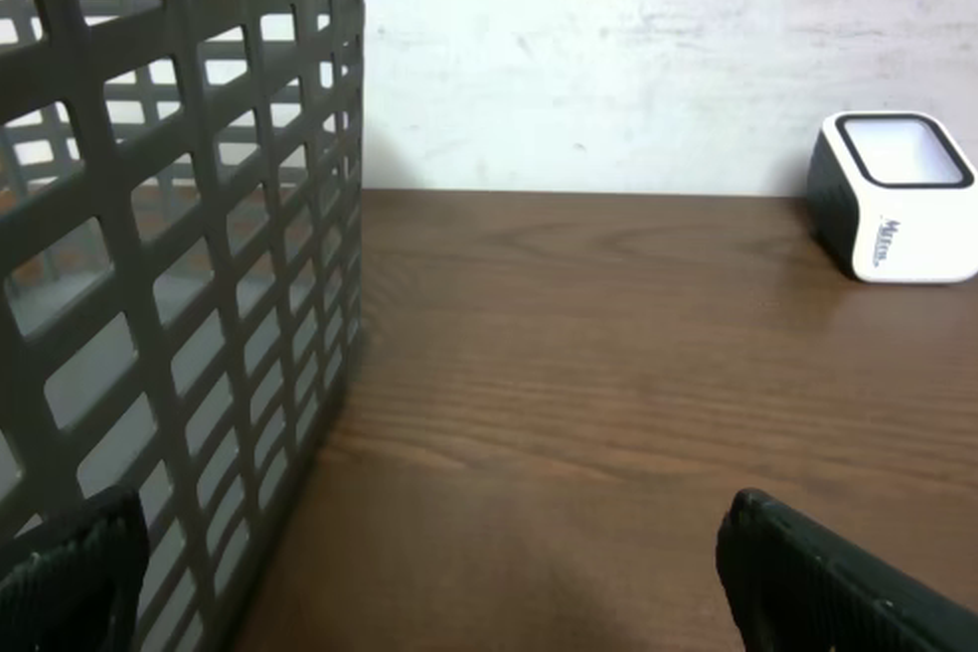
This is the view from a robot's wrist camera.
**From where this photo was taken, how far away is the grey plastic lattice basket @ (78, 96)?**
11.4 cm.

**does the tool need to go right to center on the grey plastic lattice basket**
No.

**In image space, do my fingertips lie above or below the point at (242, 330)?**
Below.

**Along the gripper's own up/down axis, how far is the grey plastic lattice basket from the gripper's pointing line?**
5.4 cm up.

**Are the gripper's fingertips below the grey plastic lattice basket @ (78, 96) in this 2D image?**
Yes.

